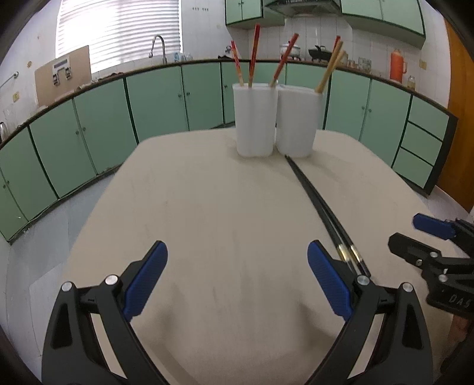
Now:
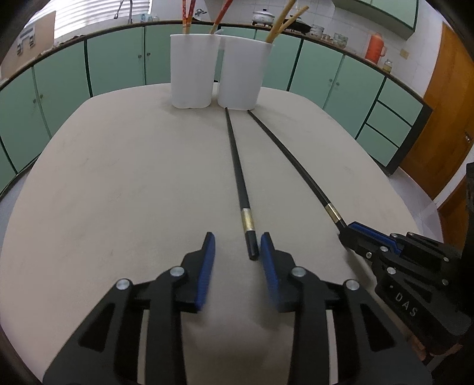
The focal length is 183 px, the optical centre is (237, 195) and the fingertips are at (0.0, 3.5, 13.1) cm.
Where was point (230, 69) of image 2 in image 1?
[288, 120]
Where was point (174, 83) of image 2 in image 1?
[240, 133]
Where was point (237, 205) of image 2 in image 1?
[330, 243]
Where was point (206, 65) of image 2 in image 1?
[268, 117]
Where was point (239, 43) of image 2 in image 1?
[295, 95]
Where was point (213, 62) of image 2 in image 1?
[274, 115]
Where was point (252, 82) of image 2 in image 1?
[309, 132]
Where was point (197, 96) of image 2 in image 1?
[262, 145]
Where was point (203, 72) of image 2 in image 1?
[266, 123]
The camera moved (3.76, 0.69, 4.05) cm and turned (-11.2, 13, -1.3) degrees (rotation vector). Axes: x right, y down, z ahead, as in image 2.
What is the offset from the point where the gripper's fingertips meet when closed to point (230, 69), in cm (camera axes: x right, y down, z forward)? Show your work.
In image 1: (288, 120)
Lens distortion: too large to triangulate
Depth by eye ≈ 21.6 cm
Right of the camera ≈ -1.1 cm
Down from the camera ≈ -17.9 cm
Offset = (right, down, depth) − fingertips = (-1.1, -17.9, 21.6) − (0.0, 3.5, 13.1) = (-1.1, -21.4, 8.5) cm
If I closed now, would that point be between the fingertips? no
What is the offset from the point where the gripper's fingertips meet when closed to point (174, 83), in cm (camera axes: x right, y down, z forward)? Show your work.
In image 1: (240, 133)
Lens distortion: too large to triangulate
Depth by eye ≈ 21.9 cm
Right of the camera ≈ -9.2 cm
Down from the camera ≈ -16.3 cm
Offset = (right, down, depth) − fingertips = (-9.2, -16.3, 21.9) − (0.0, 3.5, 13.1) = (-9.2, -19.8, 8.8) cm
If I closed now, would that point be between the fingertips? no
